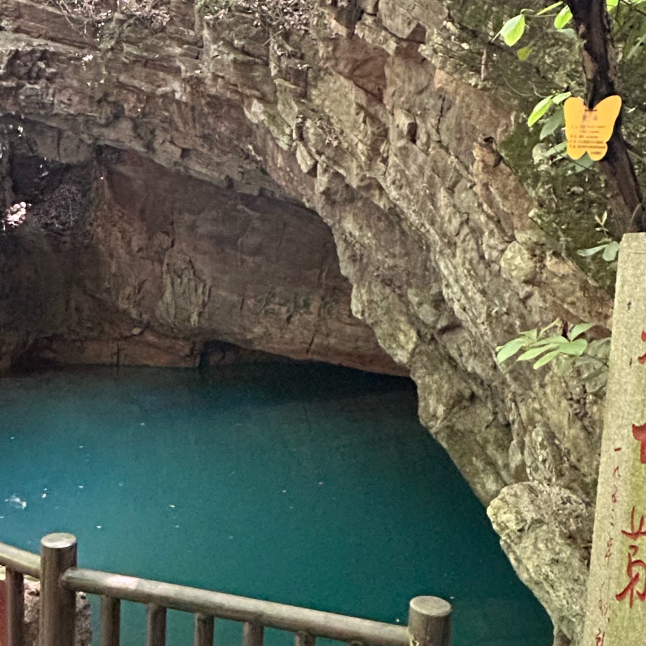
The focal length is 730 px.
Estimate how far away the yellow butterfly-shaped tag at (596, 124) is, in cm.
213.1
